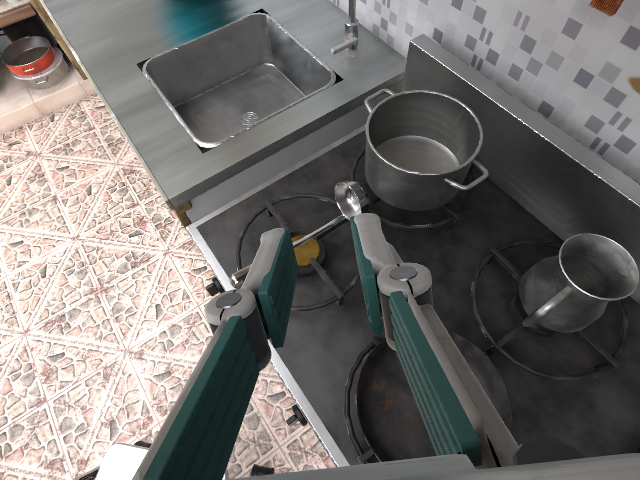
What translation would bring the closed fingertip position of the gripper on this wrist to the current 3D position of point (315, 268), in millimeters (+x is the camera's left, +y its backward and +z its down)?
(10, -585, 45)

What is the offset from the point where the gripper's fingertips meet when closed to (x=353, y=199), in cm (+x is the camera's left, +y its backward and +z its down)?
(-6.7, -63.2, -9.2)

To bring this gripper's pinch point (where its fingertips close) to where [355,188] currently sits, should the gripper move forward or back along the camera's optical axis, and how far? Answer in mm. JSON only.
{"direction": "forward", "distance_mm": 562}

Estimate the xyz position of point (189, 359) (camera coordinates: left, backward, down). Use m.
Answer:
(0.525, -1.585, 0.480)

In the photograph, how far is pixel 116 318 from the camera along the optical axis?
5.529 ft

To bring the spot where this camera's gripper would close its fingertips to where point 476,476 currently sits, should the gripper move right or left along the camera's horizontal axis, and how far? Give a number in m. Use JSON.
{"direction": "right", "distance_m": 0.017}

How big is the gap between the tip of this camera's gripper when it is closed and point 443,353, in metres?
0.087

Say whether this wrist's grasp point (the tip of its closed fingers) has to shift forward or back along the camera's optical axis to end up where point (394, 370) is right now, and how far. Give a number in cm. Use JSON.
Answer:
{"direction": "forward", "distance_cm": 47.5}

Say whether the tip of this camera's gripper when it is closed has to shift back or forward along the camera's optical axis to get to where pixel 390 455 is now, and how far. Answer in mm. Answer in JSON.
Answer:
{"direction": "forward", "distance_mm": 412}

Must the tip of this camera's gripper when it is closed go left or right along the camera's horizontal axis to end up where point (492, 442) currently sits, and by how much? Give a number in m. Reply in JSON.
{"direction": "right", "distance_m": 0.031}

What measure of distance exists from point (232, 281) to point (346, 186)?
0.290 m

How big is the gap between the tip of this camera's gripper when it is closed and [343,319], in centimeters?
59.6

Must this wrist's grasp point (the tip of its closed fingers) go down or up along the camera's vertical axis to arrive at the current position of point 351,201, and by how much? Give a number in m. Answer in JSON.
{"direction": "up", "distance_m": 0.088}

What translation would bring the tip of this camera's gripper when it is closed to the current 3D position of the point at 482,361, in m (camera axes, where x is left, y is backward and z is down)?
(-0.257, -0.455, 0.184)

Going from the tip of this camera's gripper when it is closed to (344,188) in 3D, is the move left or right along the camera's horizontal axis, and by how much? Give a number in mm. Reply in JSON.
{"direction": "right", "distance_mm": 48}

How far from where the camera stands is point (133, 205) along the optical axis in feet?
6.476

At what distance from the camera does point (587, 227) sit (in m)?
0.742

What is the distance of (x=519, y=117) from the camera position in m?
0.743

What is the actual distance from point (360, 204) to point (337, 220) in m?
0.081
